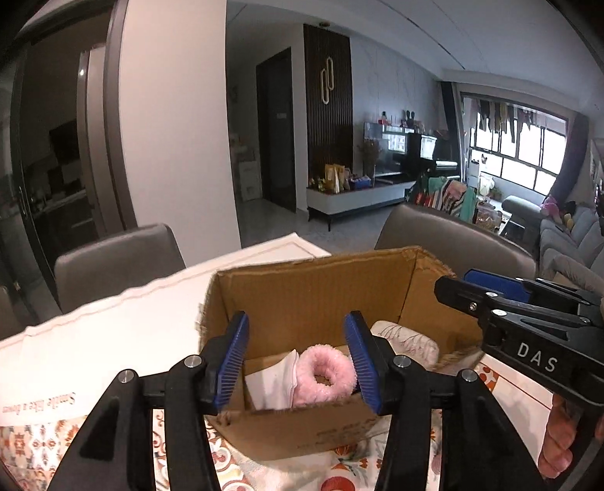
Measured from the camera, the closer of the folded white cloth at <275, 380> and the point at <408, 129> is the folded white cloth at <275, 380>.
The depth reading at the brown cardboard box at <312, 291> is 10 inches.
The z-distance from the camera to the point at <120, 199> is 38 inches.
